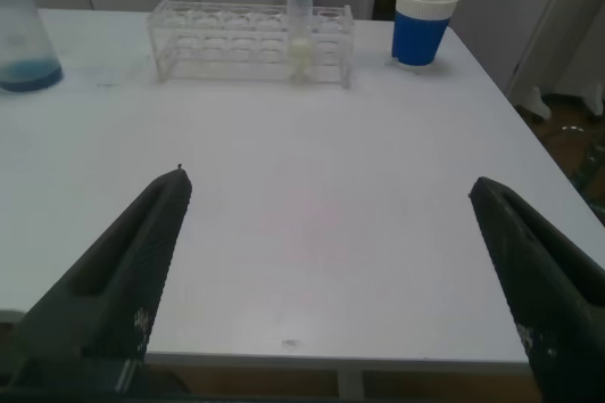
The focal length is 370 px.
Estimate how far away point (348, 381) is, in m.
0.23
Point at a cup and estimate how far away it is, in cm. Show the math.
Pixel: (424, 9)
Opposite edges: (395, 26), (444, 30)
Size in pixels = √((444 - 395)² + (30 - 26)²) = 49 px
Physical size ≈ 6.1 cm
Depth = focal length × physical size / size in pixels = 370 × 6.1 / 49 = 46.1 cm
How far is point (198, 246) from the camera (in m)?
0.28
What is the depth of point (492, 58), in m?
1.51
